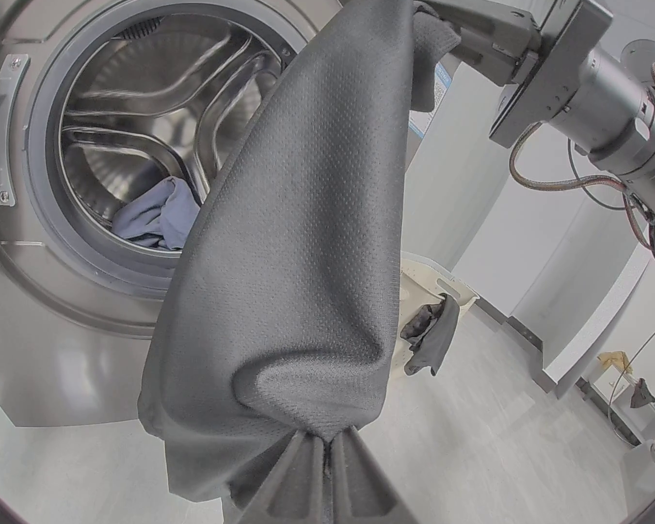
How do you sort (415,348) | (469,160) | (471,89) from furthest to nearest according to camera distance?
(469,160)
(471,89)
(415,348)

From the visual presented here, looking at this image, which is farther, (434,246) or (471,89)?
(434,246)

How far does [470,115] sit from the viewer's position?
4.090 ft

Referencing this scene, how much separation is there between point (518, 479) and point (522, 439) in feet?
0.83

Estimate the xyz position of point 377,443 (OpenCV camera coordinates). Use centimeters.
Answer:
(12.7, 44.0, 51.5)

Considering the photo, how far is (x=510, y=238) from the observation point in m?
1.98

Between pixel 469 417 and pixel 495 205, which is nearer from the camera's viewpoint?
pixel 469 417

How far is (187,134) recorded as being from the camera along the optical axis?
417 mm

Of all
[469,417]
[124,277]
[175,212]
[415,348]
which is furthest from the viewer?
[469,417]

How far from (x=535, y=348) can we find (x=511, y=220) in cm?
124.6

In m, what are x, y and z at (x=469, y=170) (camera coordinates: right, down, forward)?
(0.970, -0.642, 1.565)

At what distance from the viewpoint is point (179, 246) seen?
337 millimetres

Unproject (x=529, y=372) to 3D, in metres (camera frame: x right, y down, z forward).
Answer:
(1.392, 0.719, 1.338)

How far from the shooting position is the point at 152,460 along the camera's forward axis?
0.29 meters

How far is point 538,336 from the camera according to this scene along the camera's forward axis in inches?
75.30

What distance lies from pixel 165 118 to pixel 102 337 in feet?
1.25

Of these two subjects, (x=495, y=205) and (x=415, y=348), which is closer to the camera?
(x=415, y=348)

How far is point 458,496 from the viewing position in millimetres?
429

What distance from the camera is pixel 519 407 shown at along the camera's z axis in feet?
2.99

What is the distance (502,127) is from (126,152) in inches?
21.67

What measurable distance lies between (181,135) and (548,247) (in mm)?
2539

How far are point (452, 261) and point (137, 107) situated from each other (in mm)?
2483

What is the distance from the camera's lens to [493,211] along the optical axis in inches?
82.07
